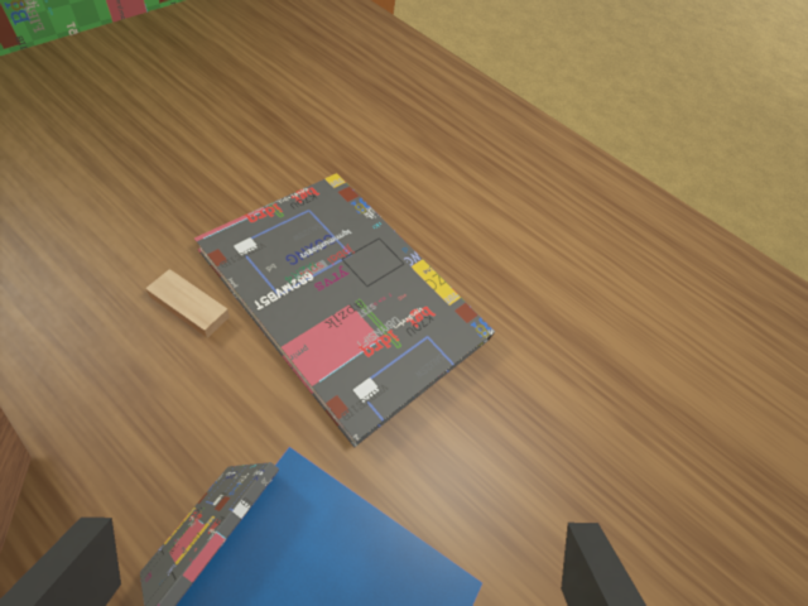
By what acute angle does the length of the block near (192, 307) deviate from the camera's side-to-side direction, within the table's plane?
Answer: Around 32 degrees
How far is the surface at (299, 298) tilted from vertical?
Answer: Around 90 degrees
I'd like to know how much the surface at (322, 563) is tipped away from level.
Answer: Around 0 degrees
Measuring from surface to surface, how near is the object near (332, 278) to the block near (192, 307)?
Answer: Around 1.1 centimeters
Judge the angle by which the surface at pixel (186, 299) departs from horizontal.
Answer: Around 0 degrees
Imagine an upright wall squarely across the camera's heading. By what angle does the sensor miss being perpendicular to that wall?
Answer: Around 34 degrees
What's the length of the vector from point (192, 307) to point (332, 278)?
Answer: Around 9.6 centimeters
